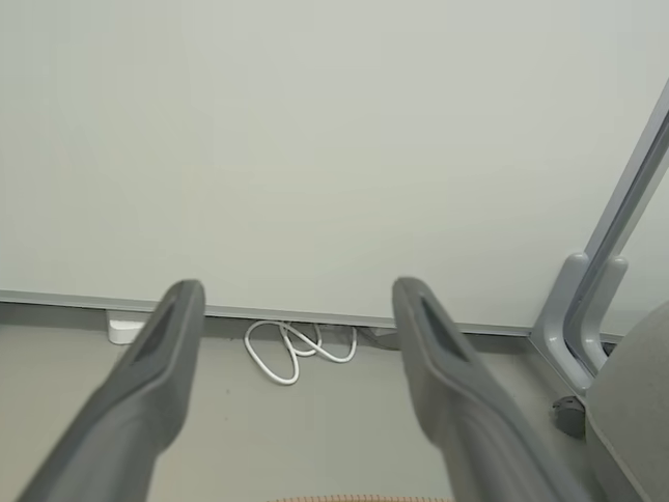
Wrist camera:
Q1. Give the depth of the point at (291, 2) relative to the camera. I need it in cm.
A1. about 60.6 centimeters

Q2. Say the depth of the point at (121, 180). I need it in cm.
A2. about 68.3 centimeters

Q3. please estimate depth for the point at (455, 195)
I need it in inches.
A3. about 30.5 inches

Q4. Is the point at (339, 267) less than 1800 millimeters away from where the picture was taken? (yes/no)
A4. yes

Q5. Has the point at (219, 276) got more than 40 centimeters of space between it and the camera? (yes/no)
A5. yes

